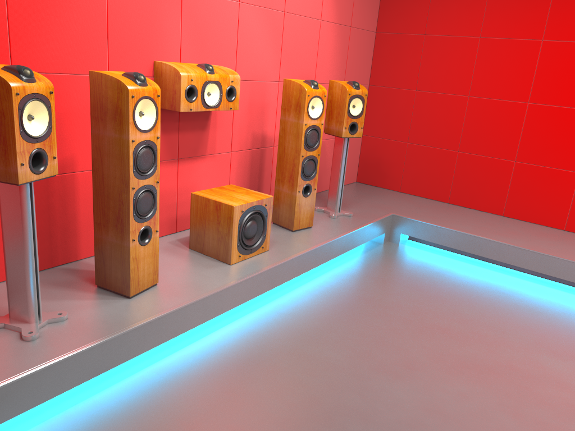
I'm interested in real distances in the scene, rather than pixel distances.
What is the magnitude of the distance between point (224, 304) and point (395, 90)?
3102 millimetres

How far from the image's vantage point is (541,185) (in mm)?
4239

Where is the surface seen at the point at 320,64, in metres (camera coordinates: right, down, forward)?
(0.28, -1.28, 4.21)

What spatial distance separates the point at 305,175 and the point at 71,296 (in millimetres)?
1731

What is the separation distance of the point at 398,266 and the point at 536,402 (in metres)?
1.57

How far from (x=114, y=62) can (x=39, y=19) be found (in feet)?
1.43

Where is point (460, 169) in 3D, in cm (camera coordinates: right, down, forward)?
(160, -43, 462)

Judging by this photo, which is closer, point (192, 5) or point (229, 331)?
point (229, 331)

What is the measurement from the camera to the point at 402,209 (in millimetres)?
4410

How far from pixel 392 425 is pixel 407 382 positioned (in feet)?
1.10

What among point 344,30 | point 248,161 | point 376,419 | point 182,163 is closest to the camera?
point 376,419

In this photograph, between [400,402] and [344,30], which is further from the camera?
[344,30]

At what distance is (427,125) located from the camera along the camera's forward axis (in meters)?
4.72

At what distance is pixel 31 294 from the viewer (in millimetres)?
2035

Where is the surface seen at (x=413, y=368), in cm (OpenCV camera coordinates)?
(63, 76, 249)

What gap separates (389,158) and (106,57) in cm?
313

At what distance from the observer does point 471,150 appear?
4.52 m

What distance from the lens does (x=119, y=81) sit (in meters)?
2.12

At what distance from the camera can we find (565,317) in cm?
319

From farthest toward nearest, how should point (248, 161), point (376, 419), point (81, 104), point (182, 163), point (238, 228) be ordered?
point (248, 161), point (182, 163), point (238, 228), point (81, 104), point (376, 419)

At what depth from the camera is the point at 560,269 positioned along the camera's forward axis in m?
3.54

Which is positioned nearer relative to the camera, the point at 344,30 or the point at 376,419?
the point at 376,419

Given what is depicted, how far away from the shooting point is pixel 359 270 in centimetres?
362
